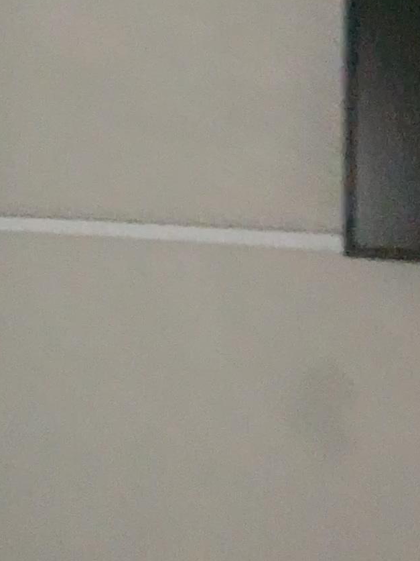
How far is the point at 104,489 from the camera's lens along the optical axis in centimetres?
241

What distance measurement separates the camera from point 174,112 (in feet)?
7.13

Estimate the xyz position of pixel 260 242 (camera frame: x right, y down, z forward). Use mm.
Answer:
(98, -74, 2108)

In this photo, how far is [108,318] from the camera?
2.33 metres

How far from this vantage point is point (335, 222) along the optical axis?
201 centimetres

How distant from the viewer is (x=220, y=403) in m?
2.22

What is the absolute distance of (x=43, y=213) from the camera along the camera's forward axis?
2.38 meters

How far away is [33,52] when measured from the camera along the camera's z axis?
2.34m

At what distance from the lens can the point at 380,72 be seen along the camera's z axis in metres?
1.83

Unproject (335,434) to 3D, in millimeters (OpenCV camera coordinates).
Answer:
(243, 296, 2094)

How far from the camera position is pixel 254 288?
2.14m
